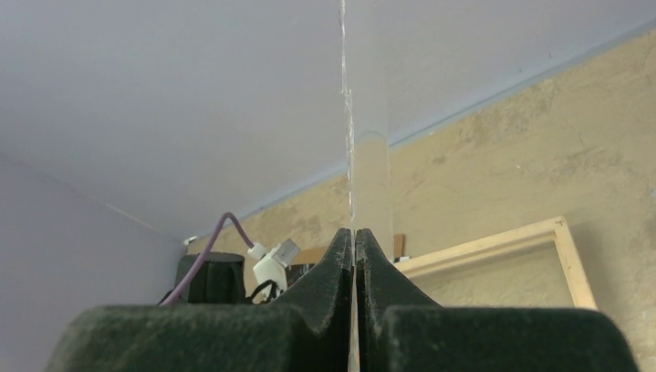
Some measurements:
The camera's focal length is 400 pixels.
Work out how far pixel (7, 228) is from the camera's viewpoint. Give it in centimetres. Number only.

80.3

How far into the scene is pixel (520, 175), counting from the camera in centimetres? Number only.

54.7

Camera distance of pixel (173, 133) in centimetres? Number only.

78.6

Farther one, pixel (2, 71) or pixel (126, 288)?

pixel (126, 288)

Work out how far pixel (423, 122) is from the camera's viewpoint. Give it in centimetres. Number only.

72.1

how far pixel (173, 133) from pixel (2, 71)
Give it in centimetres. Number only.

27.1

